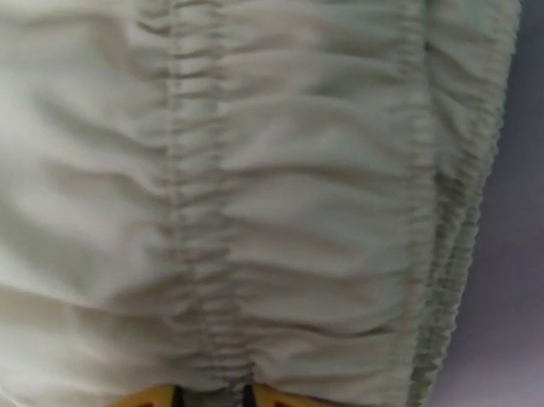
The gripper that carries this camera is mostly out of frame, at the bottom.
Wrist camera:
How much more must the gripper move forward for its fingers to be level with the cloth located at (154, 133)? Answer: 1.7 cm.
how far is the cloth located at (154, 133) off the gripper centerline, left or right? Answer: Left: 1.5 cm.
